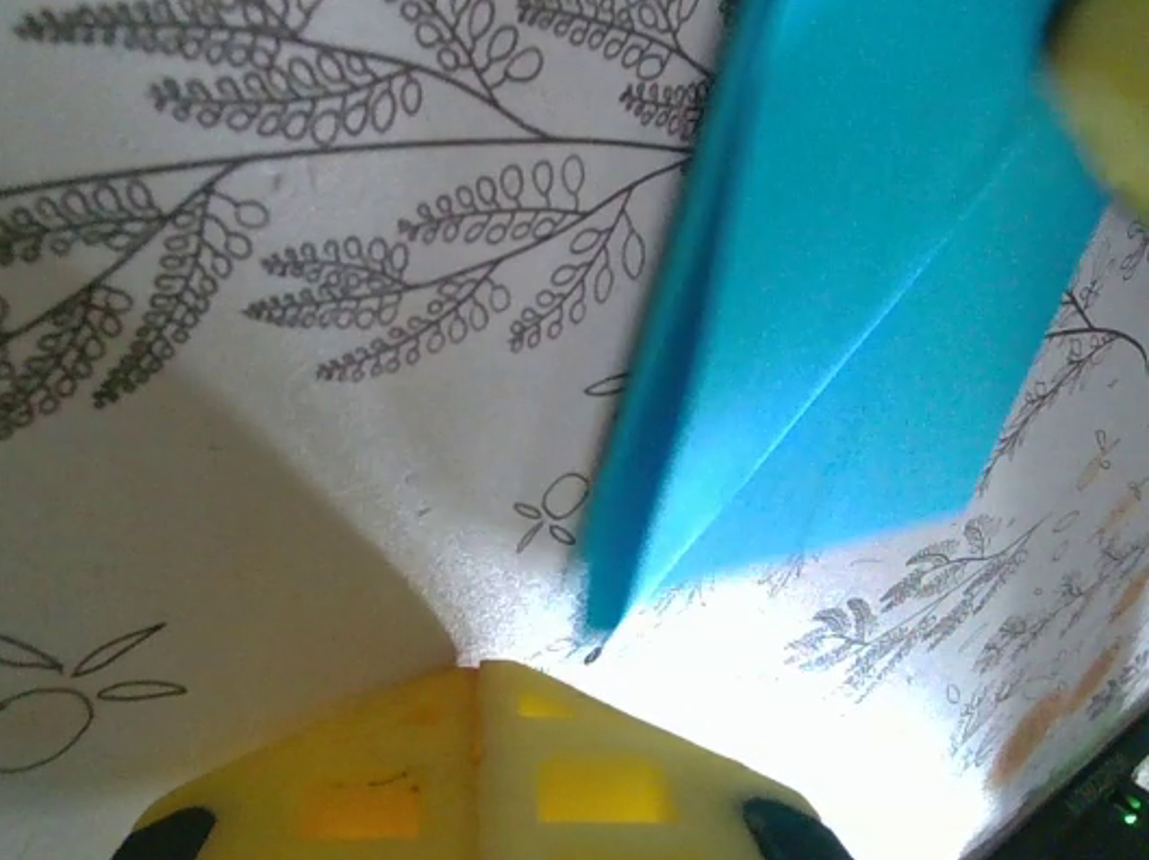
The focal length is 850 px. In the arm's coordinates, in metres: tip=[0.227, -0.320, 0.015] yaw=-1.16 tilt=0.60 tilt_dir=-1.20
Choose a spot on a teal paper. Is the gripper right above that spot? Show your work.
Teal paper: at (895, 203)
Going straight down, the gripper lands at: (470, 701)
Error right in the picture ≈ 0.059 m
Error up in the picture ≈ 0.047 m
Picture right, in the arm's axes = (cos(yaw), sin(yaw)) = (cos(-1.16), sin(-1.16)) = (0.399, -0.917)
Picture up, in the arm's axes = (-sin(yaw), cos(yaw)) = (0.917, 0.399)
Move = error right × picture right + error up × picture up = 0.059 × (0.399, -0.917) + 0.047 × (0.917, 0.399) = (0.067, -0.035) m
Target = tip + move = (0.227, -0.320) + (0.067, -0.035) = (0.294, -0.355) m
Length of the move = √(0.067² + (-0.035)²) = 0.076 m
Lined up (within 0.02 m)? 0.076 ≥ 0.02, so no
